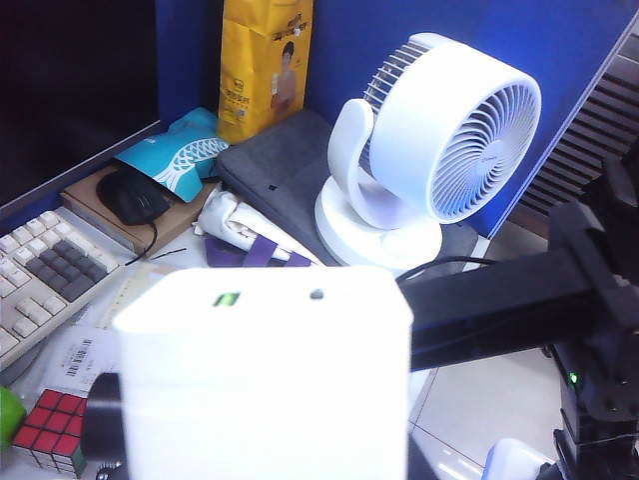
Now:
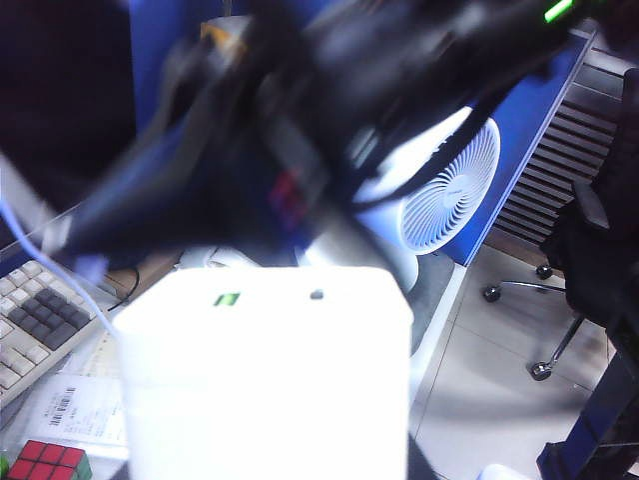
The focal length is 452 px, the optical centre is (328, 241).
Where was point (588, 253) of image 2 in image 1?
[613, 232]
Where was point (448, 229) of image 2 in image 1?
[478, 198]
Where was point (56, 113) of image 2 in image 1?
[75, 55]
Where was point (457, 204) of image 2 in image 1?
[490, 172]
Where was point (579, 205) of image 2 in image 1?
[607, 182]
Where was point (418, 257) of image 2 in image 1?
[443, 227]
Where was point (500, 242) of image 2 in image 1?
[524, 218]
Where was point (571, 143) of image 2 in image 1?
[604, 117]
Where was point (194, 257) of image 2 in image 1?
[213, 215]
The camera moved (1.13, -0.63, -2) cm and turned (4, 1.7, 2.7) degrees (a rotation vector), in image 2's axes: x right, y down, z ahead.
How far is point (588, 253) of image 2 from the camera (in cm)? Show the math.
Same point in image 1: (613, 232)
Lens distortion: small
Without the rotation = (613, 232) rotated by (-4, -1.7, -2.7) degrees = (595, 251)
Disparity in x = 595 − 588 = 7 px, too small to triangulate
Depth ≈ 160.5 cm
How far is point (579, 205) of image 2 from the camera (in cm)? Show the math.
Same point in image 1: (607, 182)
Lens distortion: small
Without the rotation = (607, 182) rotated by (-4, -1.7, -2.7) degrees = (585, 202)
Disparity in x = 585 − 579 = 6 px, too small to triangulate
Depth ≈ 155.1 cm
